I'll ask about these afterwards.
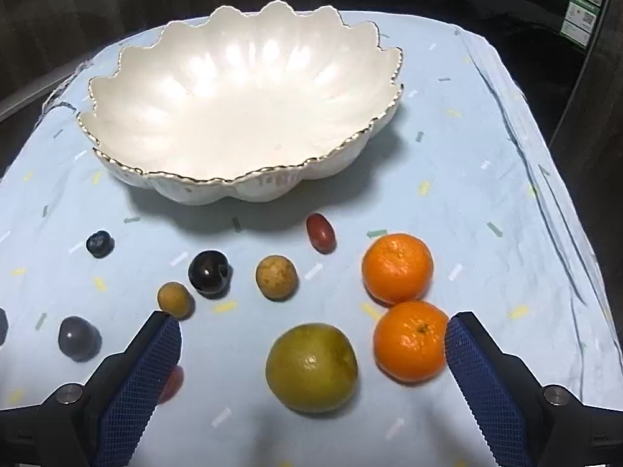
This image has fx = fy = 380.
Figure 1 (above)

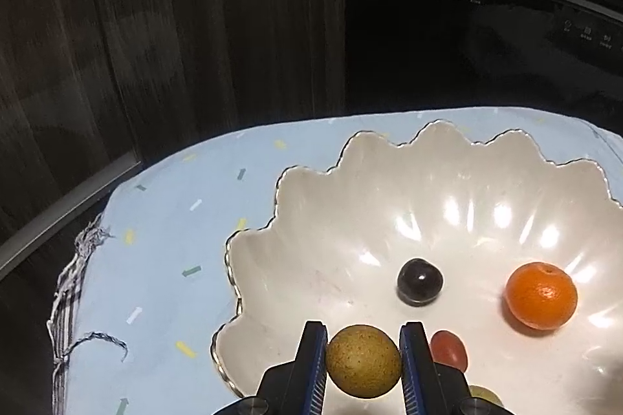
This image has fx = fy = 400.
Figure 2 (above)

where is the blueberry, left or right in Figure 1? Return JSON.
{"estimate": "left"}
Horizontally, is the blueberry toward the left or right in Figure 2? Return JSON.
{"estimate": "right"}
